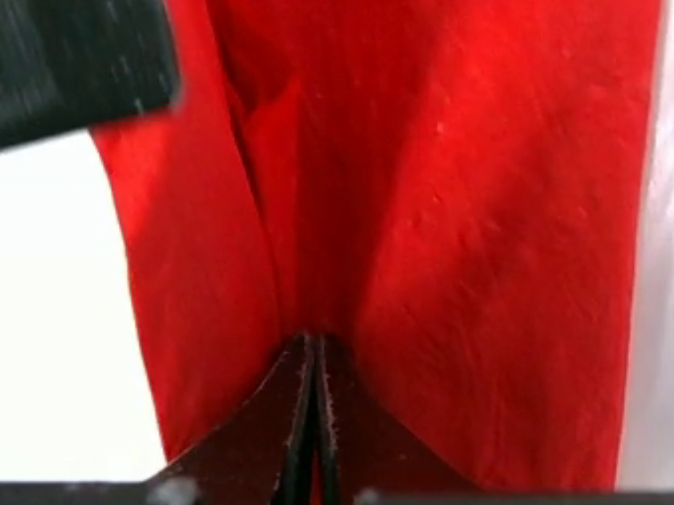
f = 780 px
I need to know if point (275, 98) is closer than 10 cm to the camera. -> no
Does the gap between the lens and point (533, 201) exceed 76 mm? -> yes
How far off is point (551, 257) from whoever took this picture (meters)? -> 0.119 m
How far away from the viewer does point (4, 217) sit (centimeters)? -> 20.0 cm
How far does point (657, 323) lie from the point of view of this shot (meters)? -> 0.120 m
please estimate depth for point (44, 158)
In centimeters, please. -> 18.9 cm
